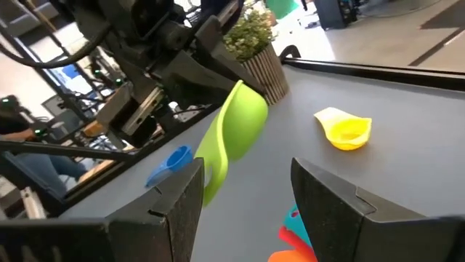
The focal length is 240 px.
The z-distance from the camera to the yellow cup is three hundred thirty-three millimetres.
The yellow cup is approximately seventy-six millimetres in width.
